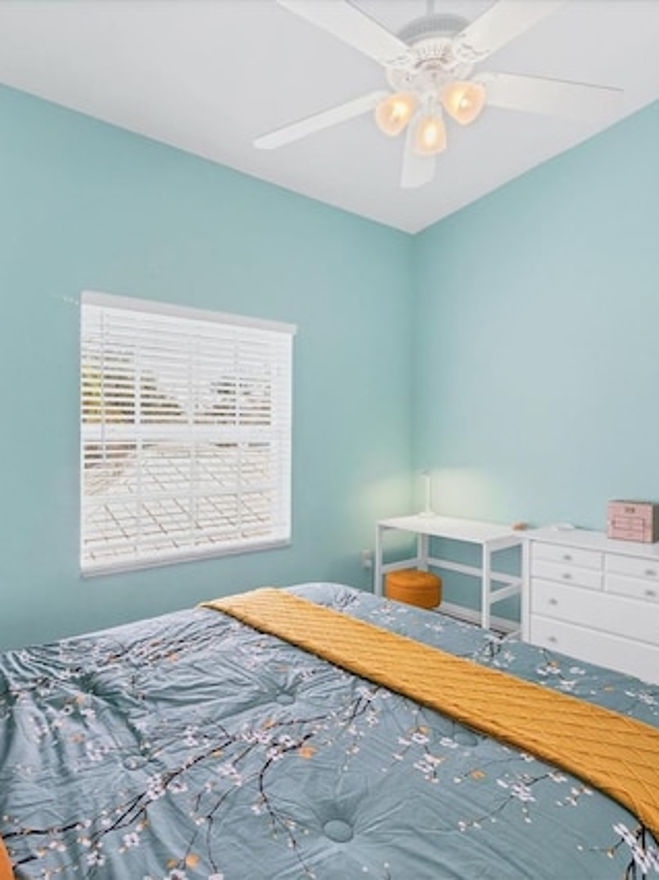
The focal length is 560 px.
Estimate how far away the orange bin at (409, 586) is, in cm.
351.4
